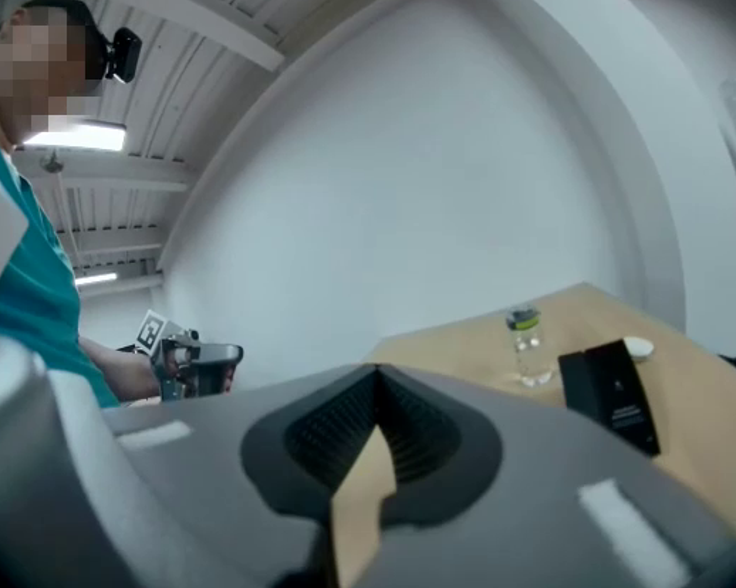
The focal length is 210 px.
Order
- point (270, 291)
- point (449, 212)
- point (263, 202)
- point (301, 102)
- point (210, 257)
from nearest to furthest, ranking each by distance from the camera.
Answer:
point (449, 212), point (301, 102), point (263, 202), point (270, 291), point (210, 257)

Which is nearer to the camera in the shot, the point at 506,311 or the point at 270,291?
the point at 506,311

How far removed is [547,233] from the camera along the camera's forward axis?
67.3 cm

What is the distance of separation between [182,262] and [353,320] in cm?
272.1

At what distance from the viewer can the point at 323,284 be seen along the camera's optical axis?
126.1 cm

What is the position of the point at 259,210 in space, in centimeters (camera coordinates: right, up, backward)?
(-80.1, 58.7, -139.9)

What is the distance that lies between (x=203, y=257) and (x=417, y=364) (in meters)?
2.40

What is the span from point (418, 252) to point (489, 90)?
812 mm

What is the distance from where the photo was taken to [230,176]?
150.0 cm

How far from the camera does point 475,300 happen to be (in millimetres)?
879

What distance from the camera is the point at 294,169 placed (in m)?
1.16

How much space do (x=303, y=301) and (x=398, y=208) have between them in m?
0.84

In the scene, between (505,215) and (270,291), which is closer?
(505,215)

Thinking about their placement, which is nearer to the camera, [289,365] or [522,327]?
[522,327]

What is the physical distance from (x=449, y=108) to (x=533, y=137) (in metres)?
0.38

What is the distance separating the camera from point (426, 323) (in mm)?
1011

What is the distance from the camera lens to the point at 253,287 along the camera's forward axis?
1.62m

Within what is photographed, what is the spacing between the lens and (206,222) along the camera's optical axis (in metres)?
1.84

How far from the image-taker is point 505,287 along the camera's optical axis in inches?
31.77

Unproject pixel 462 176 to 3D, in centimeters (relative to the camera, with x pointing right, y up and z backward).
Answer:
(39.9, 48.4, -77.1)

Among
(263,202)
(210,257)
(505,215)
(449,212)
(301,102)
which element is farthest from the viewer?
(210,257)

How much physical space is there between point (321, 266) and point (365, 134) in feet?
2.51

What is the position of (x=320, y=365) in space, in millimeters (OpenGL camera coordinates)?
(-324, -495, -1450)
